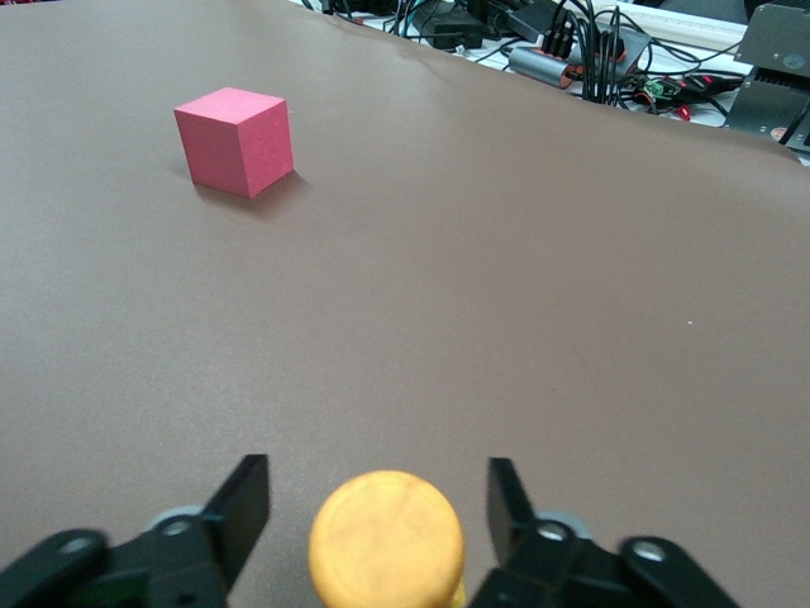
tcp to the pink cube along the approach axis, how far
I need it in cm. 19.7 centimetres
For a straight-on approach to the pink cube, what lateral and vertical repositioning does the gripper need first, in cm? left: 11.3 centimetres, up: 17.1 centimetres
